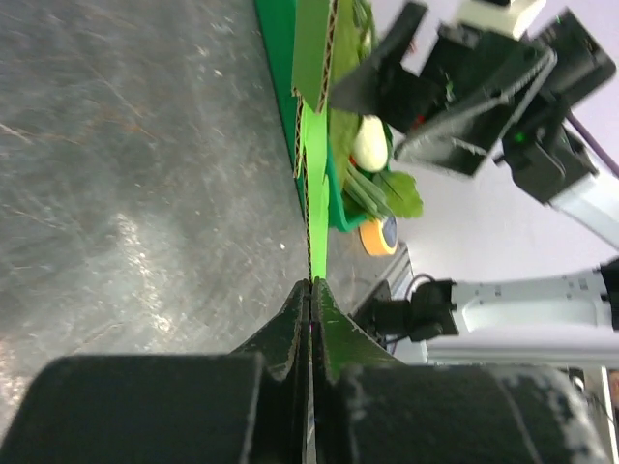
Depth difference? the point at (278,16) vs. the point at (14,264). Roughly is fine. Tell me briefly. -> Approximately 237 mm.
Looking at this photo, is the point at (582,312) or the point at (182,164) farther from where the picture was taken? Tell me briefly. -> Farther: the point at (582,312)
Kindly provide the distance between the point at (11,167) and the point at (582,312). Roughly is fine. Tell me briefly. -> Close to 605 mm.
What's the range from the camera to the point at (11,167)? Roughly is fine. Tell me briefly. -> Roughly 220 mm.
Report the depth value at the point at (267,96). Roughly is fine. Tell me briefly. -> Its depth is about 470 mm.
